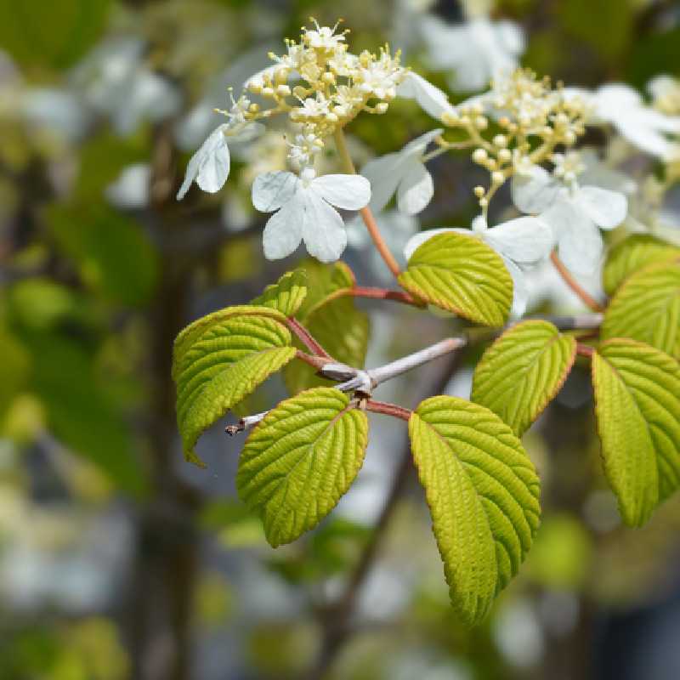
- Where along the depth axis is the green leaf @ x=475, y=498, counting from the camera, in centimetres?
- Around 27.7 cm.
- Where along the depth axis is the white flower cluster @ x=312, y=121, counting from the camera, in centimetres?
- Around 30.1 cm.
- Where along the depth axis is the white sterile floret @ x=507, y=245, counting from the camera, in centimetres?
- Around 31.9 cm.
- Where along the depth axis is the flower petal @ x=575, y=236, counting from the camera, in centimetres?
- Around 33.5 cm.
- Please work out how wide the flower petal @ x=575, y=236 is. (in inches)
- 0.4 in
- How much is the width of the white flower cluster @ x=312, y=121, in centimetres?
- Best guess: 5.0 cm.
